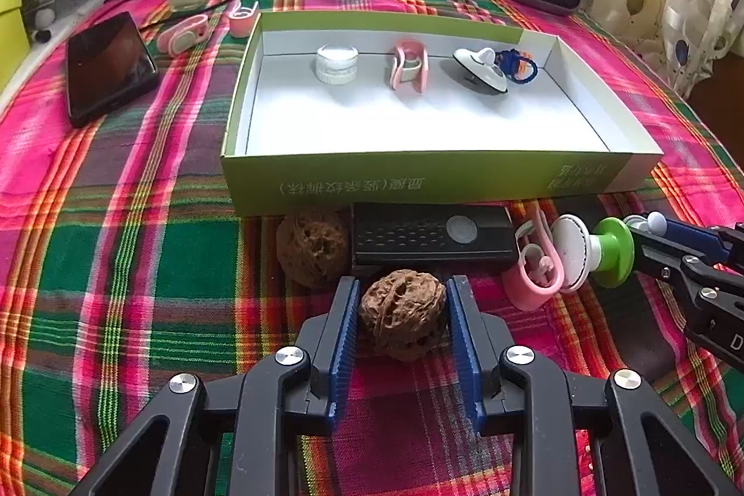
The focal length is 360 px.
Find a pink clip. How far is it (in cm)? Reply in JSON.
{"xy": [534, 275], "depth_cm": 14.2}
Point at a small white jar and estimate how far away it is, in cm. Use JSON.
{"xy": [338, 64], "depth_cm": 20.9}
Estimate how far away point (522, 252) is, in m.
0.14
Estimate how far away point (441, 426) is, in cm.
10.7
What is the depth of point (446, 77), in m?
0.24
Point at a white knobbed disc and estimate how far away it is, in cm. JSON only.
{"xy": [481, 73], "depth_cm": 22.6}
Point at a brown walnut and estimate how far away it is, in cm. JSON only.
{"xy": [402, 318], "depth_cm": 10.2}
